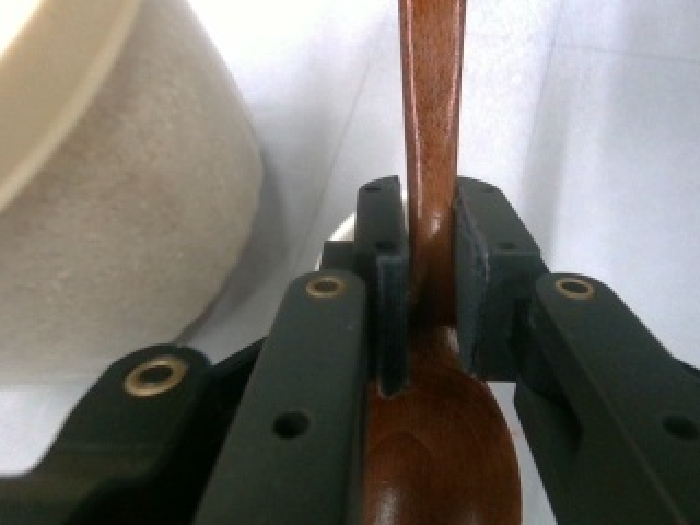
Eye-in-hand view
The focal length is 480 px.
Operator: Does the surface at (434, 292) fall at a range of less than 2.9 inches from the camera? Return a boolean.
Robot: false
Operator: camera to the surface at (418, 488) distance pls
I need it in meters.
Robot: The surface at (418, 488) appears at a camera distance of 0.095 meters.
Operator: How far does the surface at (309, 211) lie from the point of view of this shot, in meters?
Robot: The distance between the lens and the surface at (309, 211) is 0.234 meters.
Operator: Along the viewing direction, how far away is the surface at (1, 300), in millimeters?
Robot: The surface at (1, 300) appears at a camera distance of 128 millimeters.
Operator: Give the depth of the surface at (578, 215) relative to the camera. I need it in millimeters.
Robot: The distance from the camera to the surface at (578, 215) is 202 millimeters.
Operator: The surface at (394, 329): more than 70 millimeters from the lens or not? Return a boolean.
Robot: true
